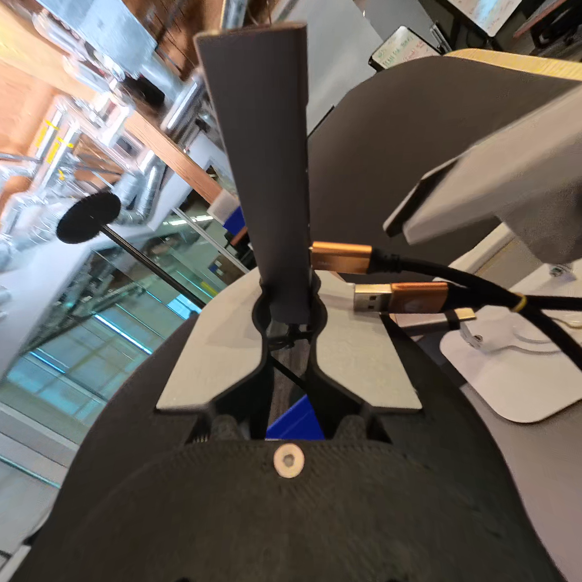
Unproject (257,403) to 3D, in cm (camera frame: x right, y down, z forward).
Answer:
(-1.0, 3.3, 7.2)

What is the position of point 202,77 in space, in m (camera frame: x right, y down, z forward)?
(-0.851, -2.047, 2.344)

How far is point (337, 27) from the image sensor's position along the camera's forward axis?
3504 mm

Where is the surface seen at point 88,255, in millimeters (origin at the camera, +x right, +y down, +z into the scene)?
(-2342, -416, 2831)

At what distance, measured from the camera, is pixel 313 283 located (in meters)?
0.12

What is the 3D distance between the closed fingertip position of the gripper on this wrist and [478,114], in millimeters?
302

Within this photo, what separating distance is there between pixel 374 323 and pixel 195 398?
6.3 centimetres

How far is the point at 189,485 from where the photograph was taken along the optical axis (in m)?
0.04

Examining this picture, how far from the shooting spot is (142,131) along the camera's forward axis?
7.478ft

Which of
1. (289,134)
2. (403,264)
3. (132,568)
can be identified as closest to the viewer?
(132,568)

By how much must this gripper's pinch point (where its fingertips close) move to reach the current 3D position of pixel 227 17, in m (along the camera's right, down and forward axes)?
(-0.634, -2.732, 2.306)

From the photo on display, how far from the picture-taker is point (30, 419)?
11.578 feet

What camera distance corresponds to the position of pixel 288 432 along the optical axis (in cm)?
42.5

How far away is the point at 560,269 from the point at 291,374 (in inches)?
66.28

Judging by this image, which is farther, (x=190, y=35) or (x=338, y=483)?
(x=190, y=35)

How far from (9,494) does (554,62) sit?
571.6cm

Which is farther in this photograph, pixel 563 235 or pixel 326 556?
pixel 563 235

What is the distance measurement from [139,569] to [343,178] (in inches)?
14.83

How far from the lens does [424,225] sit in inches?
2.69

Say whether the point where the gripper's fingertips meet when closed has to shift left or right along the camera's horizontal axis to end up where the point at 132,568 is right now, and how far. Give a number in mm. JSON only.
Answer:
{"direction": "left", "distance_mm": 24}

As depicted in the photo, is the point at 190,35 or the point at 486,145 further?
the point at 190,35

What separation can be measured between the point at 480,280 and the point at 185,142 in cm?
419.1

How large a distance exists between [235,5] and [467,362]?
140.65 inches

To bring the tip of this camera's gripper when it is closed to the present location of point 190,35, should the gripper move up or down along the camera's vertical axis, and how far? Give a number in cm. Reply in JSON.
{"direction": "up", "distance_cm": 315.0}

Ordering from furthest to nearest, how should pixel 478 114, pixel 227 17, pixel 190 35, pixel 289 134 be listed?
pixel 190 35
pixel 227 17
pixel 478 114
pixel 289 134

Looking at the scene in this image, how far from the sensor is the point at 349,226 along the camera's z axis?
0.31 m

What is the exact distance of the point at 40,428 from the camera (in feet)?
11.61
